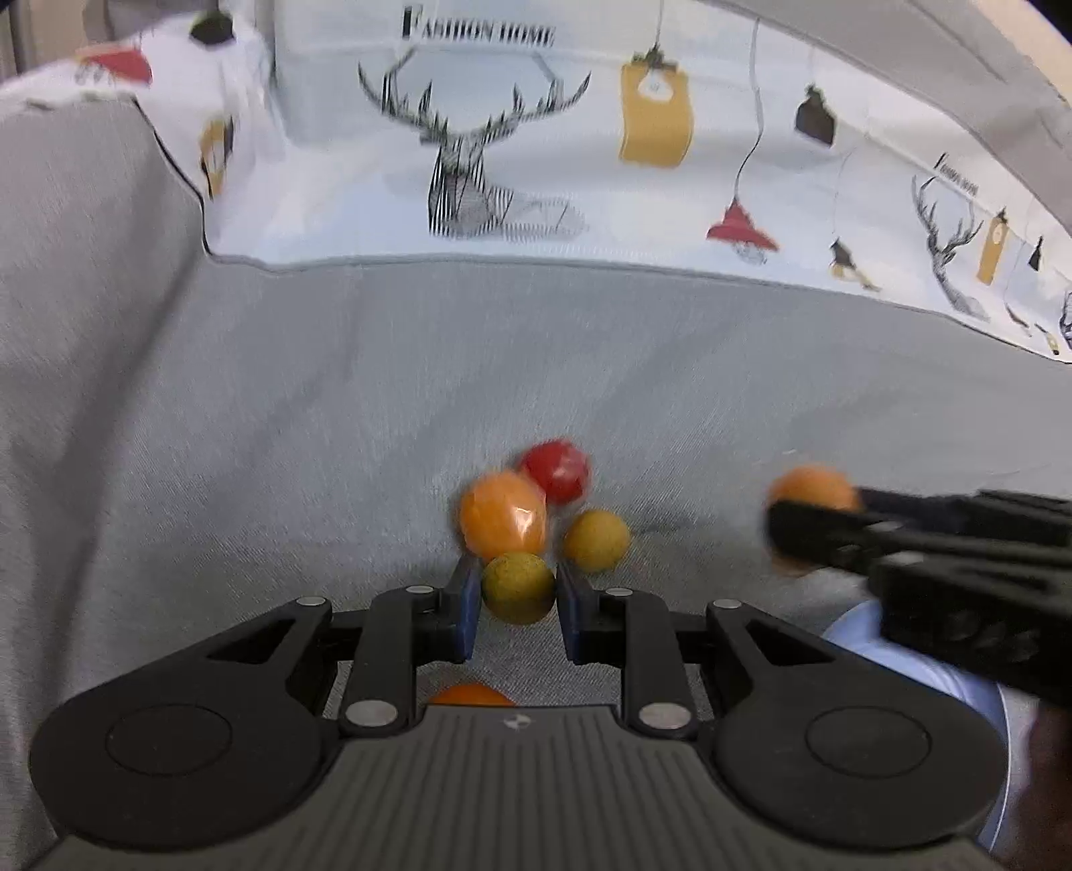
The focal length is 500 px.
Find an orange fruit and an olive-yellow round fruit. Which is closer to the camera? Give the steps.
Orange fruit: pixel (500, 514), depth: about 19.4 cm
Olive-yellow round fruit: pixel (518, 585), depth: about 14.1 cm
Comparison: 14.1 < 19.4
Closer to the camera: olive-yellow round fruit
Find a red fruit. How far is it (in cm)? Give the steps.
Pixel: (557, 470)
Endpoints: (534, 444), (583, 497)
Size in the image = sqrt((583 - 534)^2 + (497 - 444)^2) = 72 px
Actual size: about 3.2 cm
Distance from the camera = focal length * actual size / size in the image = 500 * 3.2 / 72 = 22.2 cm
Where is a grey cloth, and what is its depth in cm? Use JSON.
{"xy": [269, 402], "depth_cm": 23.5}
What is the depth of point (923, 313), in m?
0.402
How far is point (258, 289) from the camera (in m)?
0.281
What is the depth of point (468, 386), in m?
0.260
